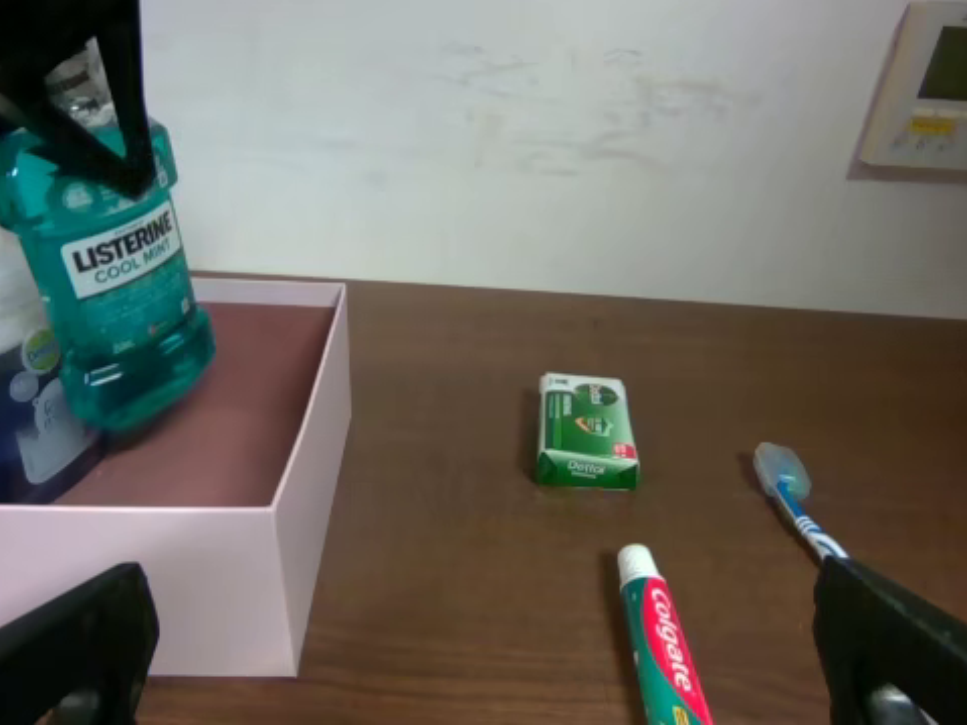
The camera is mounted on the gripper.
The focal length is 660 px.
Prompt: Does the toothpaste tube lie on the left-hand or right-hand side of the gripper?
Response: Right

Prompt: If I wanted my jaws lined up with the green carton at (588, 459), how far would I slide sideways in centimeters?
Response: 6.5 centimetres right

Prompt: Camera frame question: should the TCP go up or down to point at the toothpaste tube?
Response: Down

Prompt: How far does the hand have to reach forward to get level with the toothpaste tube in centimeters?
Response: 11.9 centimetres

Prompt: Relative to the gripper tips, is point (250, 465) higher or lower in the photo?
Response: Higher

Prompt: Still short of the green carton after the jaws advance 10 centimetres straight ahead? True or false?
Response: True

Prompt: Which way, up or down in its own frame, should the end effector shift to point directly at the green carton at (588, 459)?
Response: Down

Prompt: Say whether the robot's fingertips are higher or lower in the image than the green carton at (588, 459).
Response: Lower

